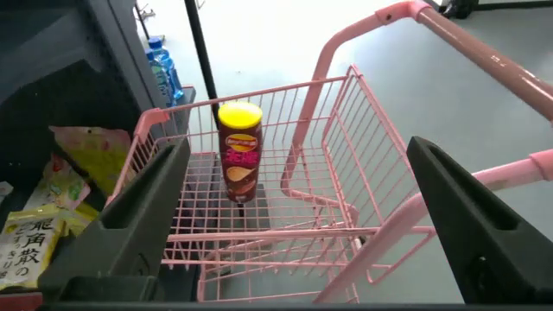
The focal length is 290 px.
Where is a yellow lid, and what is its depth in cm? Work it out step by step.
Location: (240, 113)
Endpoints: (219, 115), (261, 115)
Apparent size = 261 − 219 = 42 px
Real size ≈ 6.4 cm
Distance from the camera = focal length × real size ÷ apparent size = 290 × 6.4 ÷ 42 = 44.2 cm
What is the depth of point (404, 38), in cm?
219.6
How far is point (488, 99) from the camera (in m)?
1.735
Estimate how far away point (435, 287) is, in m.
0.989
